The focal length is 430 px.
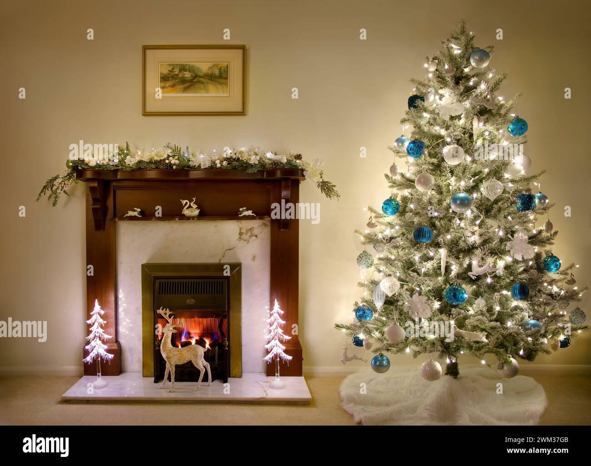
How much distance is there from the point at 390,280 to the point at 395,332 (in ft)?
1.10

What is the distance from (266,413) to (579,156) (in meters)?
3.39

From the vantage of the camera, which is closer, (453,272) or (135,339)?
(453,272)

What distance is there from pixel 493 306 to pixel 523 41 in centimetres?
240

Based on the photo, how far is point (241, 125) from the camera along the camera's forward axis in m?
3.65

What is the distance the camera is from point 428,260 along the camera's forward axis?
2.91 m

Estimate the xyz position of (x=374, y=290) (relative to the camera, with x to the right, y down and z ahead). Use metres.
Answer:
(0.55, 0.40, 2.96)

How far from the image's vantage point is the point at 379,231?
3.30m

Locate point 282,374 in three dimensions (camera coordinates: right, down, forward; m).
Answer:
(-0.11, 1.16, 3.50)

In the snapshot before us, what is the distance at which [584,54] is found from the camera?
3.70 meters

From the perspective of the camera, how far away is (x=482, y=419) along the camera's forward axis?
268 centimetres

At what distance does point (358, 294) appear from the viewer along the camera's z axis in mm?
3715

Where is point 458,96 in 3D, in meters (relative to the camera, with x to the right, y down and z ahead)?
(1.09, -0.91, 2.86)

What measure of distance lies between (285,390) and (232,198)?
1.56m

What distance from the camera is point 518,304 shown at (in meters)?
2.77

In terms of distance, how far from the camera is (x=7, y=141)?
3631 millimetres

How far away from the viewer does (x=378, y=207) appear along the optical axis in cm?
369

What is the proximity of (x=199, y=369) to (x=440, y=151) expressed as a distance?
7.94 feet

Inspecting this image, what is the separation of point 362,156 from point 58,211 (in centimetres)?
264

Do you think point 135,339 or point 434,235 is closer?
point 434,235

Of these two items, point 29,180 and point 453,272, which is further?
point 29,180
